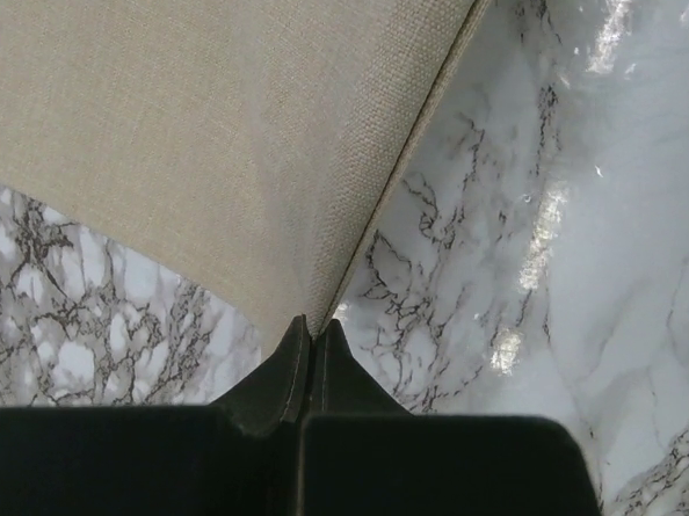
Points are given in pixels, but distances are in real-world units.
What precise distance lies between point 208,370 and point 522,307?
0.146 metres

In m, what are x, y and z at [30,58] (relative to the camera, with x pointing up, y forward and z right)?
(0.084, 0.190, -0.132)

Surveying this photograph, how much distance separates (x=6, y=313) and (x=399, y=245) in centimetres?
20.5

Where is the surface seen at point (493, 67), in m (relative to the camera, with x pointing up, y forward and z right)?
(0.069, 0.165, 0.054)

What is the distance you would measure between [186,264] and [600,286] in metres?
0.173

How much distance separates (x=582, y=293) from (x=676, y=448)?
0.081 metres

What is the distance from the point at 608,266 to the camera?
0.176m

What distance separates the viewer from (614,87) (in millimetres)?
161

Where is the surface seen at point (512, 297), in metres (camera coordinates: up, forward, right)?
(-0.016, 0.185, 0.068)

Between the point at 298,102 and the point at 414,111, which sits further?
the point at 298,102

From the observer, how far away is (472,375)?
0.643 ft

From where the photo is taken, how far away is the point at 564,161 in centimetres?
16.9

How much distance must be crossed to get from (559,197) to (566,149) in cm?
1.8

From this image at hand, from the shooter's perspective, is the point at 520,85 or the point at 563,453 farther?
the point at 520,85

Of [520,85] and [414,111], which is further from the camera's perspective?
[520,85]

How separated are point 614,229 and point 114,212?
0.681 feet

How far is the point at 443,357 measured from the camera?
19.6 cm

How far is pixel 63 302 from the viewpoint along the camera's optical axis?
222 millimetres

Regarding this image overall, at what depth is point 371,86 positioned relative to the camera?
10.9 cm

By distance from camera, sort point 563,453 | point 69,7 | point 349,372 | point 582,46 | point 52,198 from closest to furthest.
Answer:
point 563,453
point 349,372
point 582,46
point 69,7
point 52,198

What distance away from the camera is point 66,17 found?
0.183 meters

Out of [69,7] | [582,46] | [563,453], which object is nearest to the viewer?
[563,453]

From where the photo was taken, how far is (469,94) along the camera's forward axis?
0.554ft
